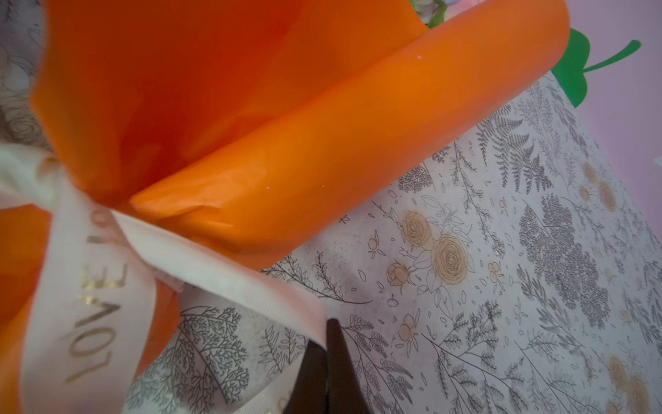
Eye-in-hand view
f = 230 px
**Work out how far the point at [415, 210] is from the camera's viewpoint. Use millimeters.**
199 mm

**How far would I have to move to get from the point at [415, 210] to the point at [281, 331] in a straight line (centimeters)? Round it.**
14 cm

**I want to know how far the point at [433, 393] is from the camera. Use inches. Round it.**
7 in

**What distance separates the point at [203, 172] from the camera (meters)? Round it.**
0.09 m

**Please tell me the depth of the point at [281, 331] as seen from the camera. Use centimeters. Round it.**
14 cm

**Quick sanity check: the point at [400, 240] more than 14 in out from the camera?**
No

